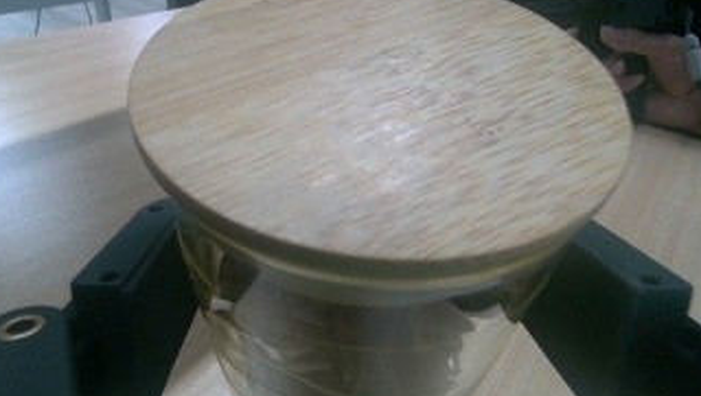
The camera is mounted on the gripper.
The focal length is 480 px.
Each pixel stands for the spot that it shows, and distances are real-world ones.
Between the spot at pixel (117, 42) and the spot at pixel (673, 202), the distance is 20.0 inches.
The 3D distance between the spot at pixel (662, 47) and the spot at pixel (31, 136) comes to 19.5 inches.
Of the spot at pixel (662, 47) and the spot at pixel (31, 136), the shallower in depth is the spot at pixel (31, 136).
